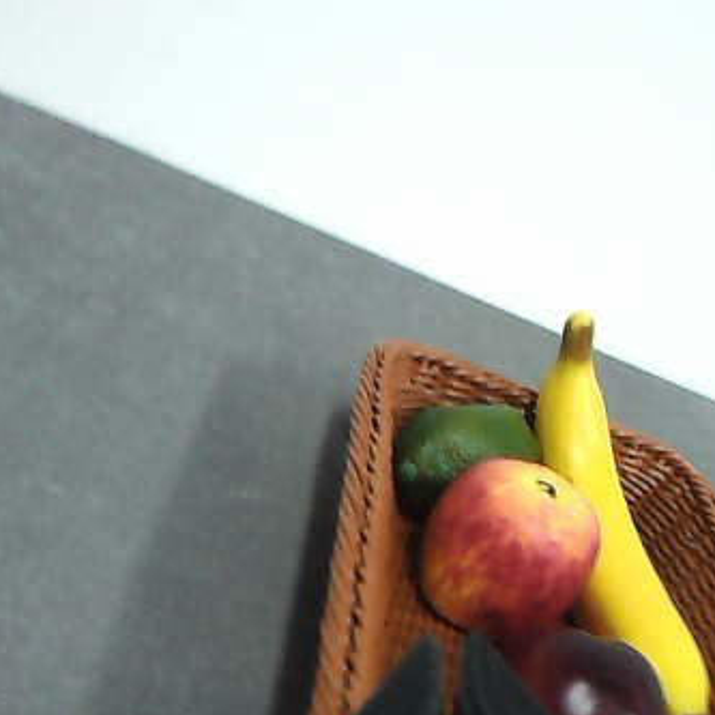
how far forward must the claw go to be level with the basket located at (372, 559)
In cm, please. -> 18.8cm
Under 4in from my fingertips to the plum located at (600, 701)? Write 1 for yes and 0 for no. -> 0
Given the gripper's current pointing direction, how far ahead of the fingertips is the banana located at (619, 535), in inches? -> 11.1in
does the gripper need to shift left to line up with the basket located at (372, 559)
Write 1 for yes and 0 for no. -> 1
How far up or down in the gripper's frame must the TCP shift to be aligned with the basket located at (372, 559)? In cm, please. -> down by 8.5cm
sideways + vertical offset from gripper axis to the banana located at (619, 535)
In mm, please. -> right by 73mm; down by 123mm
